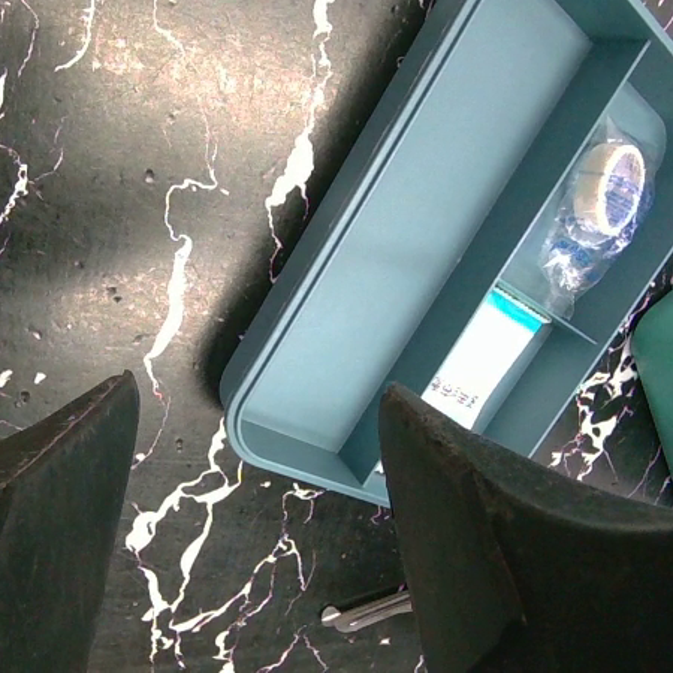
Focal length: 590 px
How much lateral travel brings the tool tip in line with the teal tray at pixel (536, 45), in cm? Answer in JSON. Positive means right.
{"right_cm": 10.8}
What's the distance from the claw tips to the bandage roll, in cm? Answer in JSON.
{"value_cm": 18.7}
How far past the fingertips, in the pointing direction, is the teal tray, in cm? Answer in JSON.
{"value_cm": 14.6}
